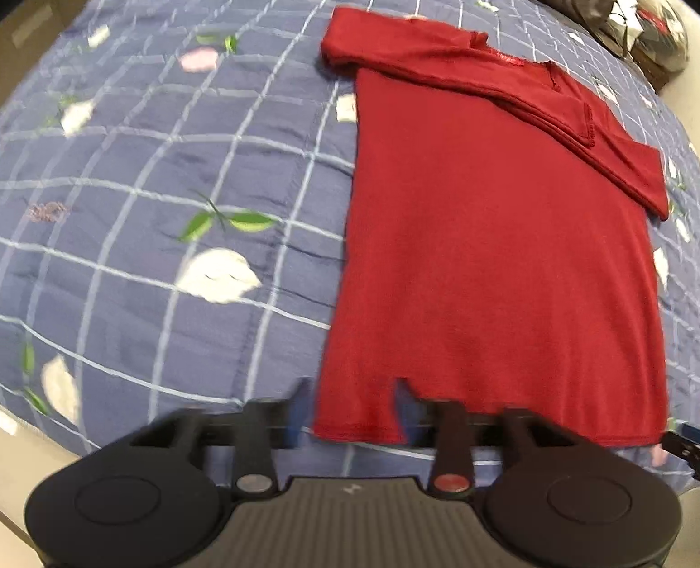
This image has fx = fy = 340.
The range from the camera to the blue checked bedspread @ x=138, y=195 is 22.1 cm.
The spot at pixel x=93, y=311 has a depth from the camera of 18.7 cm.
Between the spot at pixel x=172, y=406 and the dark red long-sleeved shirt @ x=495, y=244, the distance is 25.6 cm.
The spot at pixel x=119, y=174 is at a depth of 22.5 cm.
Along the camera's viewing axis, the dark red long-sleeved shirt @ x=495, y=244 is 23.7 cm out.
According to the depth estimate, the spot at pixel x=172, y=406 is 18.5 cm from the camera.
